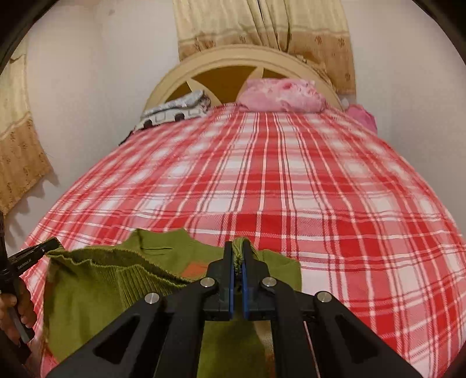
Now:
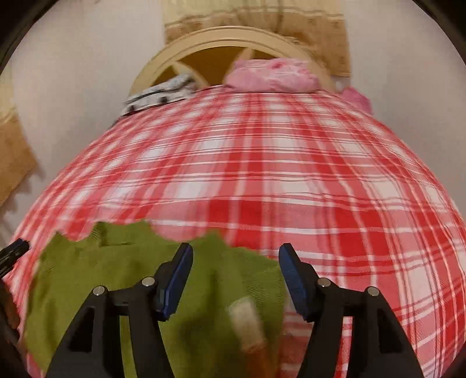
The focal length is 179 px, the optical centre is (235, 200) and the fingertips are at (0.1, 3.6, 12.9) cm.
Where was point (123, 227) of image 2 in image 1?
[161, 235]
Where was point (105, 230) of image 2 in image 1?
[141, 236]
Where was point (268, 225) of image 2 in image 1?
[286, 234]
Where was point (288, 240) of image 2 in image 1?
[301, 245]
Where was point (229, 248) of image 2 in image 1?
[258, 250]
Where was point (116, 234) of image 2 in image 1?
[152, 241]
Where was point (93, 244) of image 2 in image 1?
[133, 248]
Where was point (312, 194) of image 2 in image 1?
[320, 209]
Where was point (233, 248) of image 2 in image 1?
[260, 250]
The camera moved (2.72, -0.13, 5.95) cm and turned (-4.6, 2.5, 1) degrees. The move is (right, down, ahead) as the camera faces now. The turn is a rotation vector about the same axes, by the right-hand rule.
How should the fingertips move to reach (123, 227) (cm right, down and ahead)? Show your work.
Match in image 1: (161, 235)
Lens distortion: too large to triangulate
Depth by eye ~ 22.3 cm
Right of the camera ~ -16.3 cm
Down from the camera ~ 4.0 cm
From the fingertips = (right, down, depth) - fingertips = (-16.3, 4.0, 22.3) - (0.1, 3.6, 12.9) = (-16.4, 0.4, 9.4) cm
Would the fingertips close on that exact spot? no
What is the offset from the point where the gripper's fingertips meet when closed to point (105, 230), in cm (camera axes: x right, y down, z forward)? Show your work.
Match in image 1: (141, 236)
Lens distortion: too large to triangulate
Depth by eye ~ 22.1 cm
Right of the camera ~ -20.0 cm
Down from the camera ~ 4.6 cm
From the fingertips = (right, down, depth) - fingertips = (-20.0, 4.6, 22.1) - (0.1, 3.6, 12.9) = (-20.1, 1.0, 9.2) cm
Would the fingertips close on that exact spot? no
